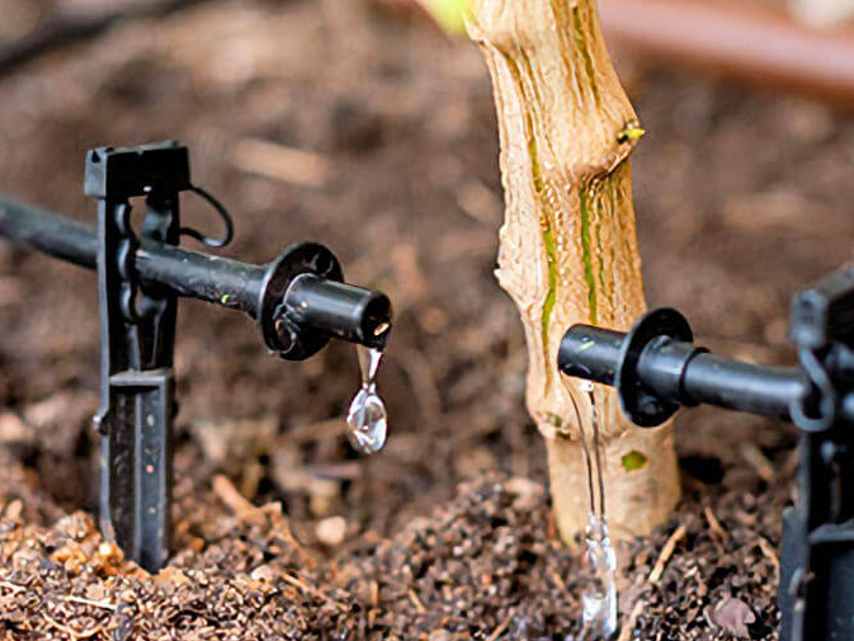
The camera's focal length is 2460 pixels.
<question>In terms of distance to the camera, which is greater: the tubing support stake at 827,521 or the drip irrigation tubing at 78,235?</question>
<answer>drip irrigation tubing</answer>
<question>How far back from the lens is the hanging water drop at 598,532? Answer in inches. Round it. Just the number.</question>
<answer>15</answer>
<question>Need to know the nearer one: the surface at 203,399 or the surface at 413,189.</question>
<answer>surface at 203,399</answer>
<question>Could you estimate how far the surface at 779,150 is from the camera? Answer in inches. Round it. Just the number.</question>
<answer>23</answer>
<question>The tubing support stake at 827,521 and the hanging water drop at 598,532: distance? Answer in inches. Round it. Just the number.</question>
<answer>2</answer>
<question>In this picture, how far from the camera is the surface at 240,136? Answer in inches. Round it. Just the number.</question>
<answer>23</answer>
